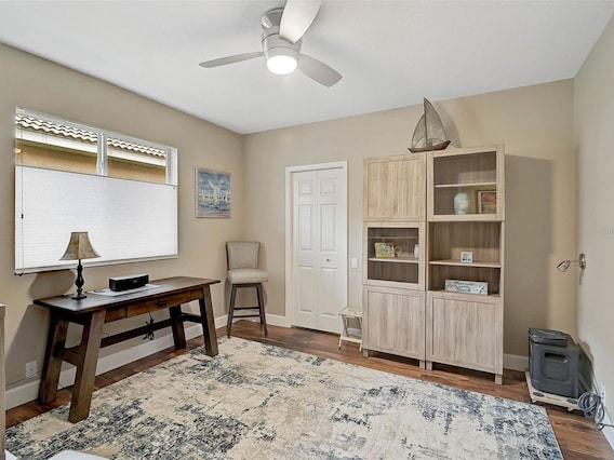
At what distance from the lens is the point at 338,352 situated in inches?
144

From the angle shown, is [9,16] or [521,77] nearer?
[9,16]

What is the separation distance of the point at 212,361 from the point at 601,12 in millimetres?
3999

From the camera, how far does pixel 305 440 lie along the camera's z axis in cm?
212

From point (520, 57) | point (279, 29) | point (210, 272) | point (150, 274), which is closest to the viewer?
point (279, 29)

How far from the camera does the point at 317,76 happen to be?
2.42 meters

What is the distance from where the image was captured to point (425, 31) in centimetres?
232

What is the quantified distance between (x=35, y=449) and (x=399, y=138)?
4012 mm

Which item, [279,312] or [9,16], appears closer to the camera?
[9,16]

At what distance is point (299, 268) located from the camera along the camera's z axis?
4503 mm

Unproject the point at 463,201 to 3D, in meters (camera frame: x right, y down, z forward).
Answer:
(1.48, -0.27, 3.24)

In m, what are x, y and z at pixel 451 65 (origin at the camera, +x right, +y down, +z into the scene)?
(1.18, -1.36, 2.80)

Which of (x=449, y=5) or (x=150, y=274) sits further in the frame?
(x=150, y=274)

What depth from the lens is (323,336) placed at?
165 inches

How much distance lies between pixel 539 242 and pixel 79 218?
417 cm

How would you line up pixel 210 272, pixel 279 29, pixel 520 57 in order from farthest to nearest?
pixel 210 272
pixel 520 57
pixel 279 29

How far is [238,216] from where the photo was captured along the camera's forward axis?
4.76 metres

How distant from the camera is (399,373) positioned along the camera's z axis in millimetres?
3150

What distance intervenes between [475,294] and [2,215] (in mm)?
3885

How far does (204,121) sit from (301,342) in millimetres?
2972

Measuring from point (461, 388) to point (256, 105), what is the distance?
133 inches

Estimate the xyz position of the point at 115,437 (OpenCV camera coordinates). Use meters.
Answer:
(-1.23, 1.33, 2.08)

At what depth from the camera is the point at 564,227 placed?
3108 mm
